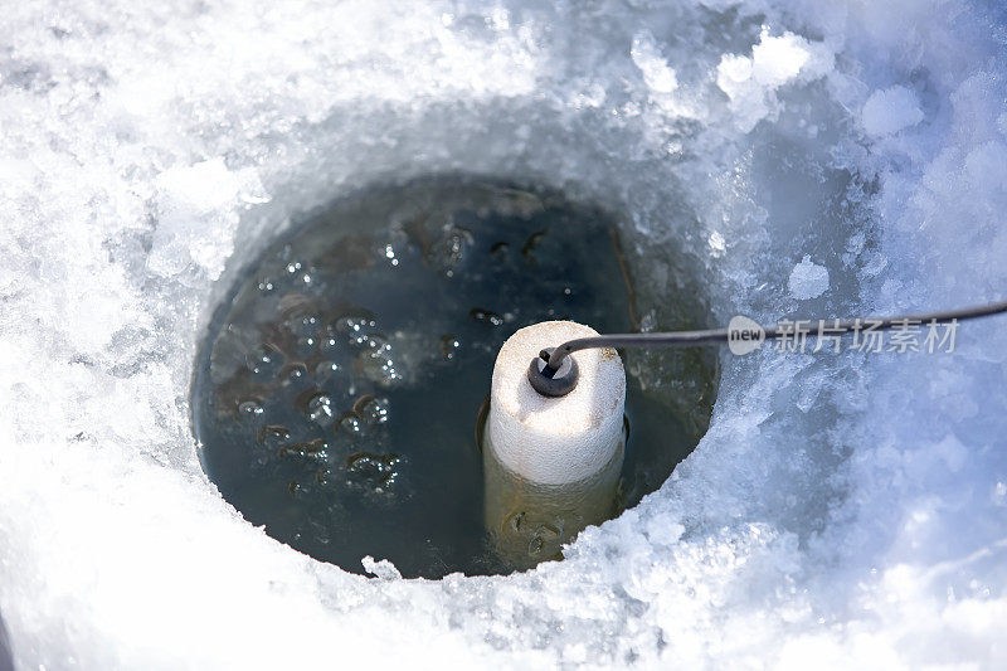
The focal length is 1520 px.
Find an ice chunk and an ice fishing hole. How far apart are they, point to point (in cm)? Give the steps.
Ice chunk: pixel (768, 74), depth ≈ 53.1 cm
Ice fishing hole: pixel (416, 369), depth ≈ 56.7 cm
Difference in the image plane ≈ 16.2 cm
Depth difference = 56.7 − 53.1 = 3.6 cm
Total distance = √(difference in the image plane² + depth difference²) = √(16.2² + 3.6²) = 16.6 cm
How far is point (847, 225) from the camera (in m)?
0.51
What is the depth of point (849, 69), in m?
0.53
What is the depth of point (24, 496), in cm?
46.8
